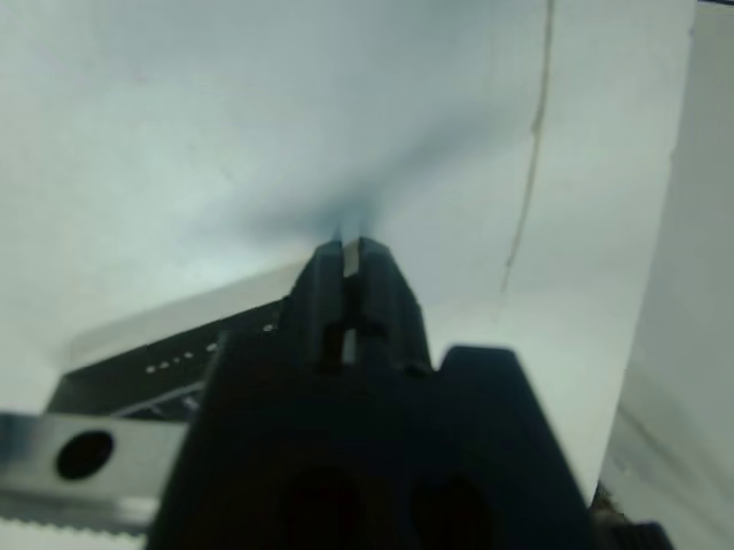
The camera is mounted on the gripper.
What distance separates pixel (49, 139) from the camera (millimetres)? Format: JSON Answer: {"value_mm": 81}
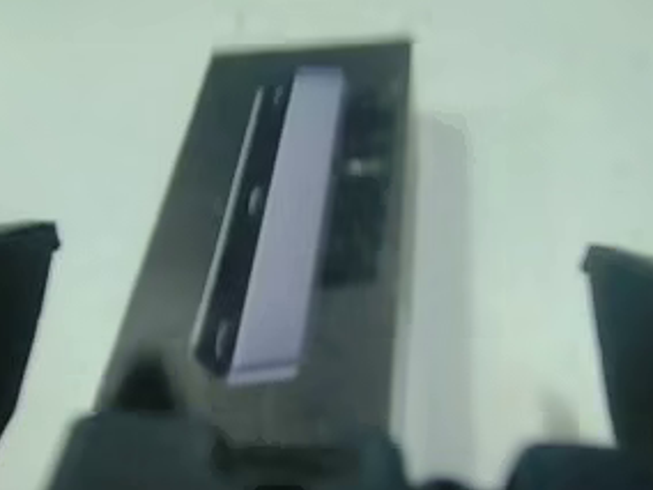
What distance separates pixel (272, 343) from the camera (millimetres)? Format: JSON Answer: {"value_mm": 115}
